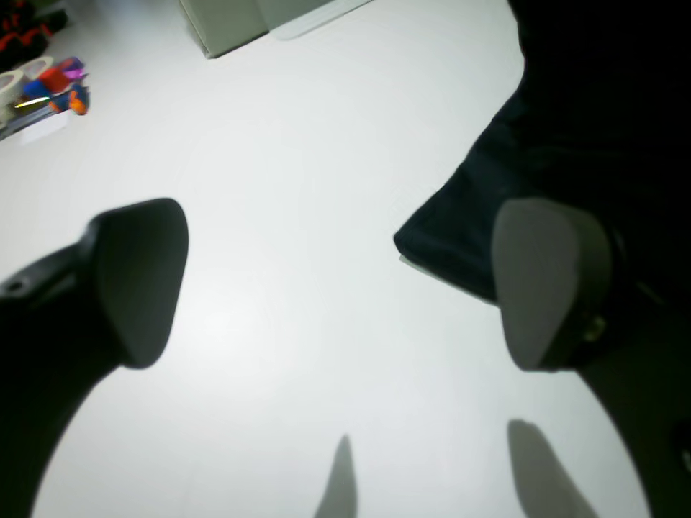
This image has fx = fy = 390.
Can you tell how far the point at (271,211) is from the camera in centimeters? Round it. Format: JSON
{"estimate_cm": 34}
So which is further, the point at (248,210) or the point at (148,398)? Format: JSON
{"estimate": "point at (248,210)"}
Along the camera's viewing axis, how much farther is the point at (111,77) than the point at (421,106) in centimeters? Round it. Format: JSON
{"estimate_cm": 27}
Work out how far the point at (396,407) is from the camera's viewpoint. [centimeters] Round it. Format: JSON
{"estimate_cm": 22}
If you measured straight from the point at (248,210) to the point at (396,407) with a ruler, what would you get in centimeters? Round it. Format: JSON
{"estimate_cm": 22}
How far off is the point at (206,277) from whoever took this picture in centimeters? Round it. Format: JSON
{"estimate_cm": 32}
